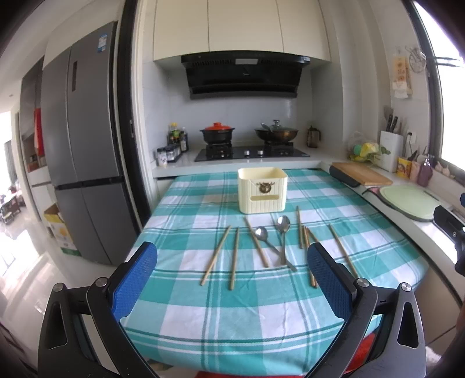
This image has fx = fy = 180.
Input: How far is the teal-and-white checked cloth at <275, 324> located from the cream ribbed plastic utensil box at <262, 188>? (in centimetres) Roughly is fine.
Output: 41 cm
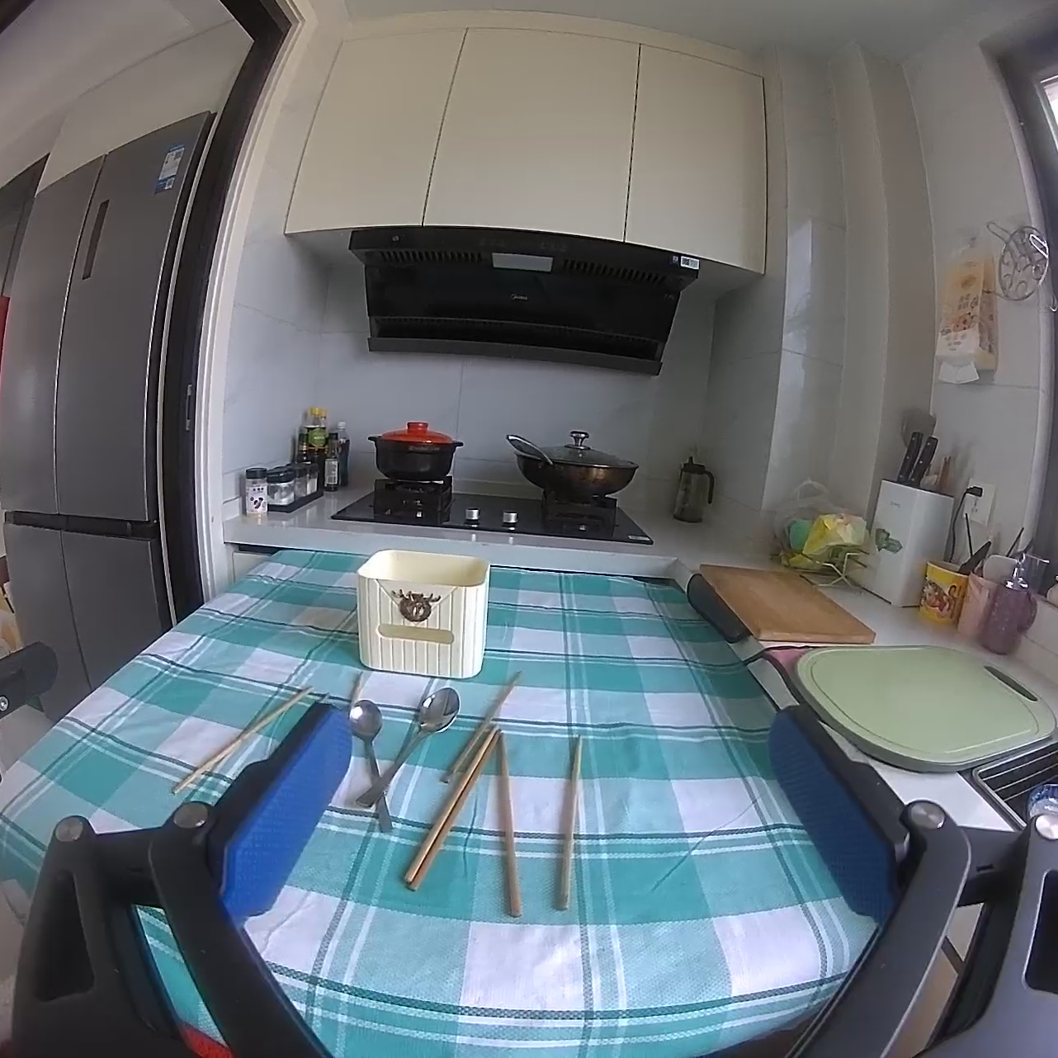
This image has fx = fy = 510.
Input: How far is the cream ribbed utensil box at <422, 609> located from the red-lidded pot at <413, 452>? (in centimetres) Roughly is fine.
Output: 72 cm
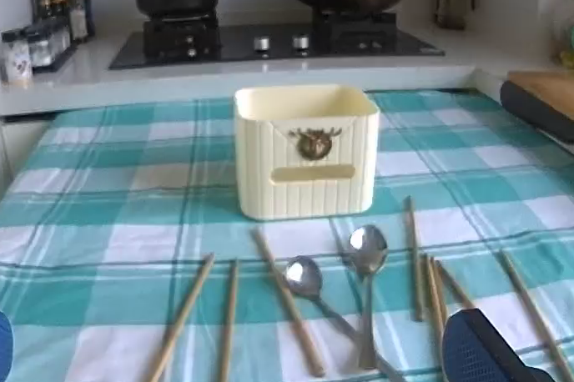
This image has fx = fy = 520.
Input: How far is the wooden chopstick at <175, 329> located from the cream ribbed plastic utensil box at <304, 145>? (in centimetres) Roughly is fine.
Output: 25 cm
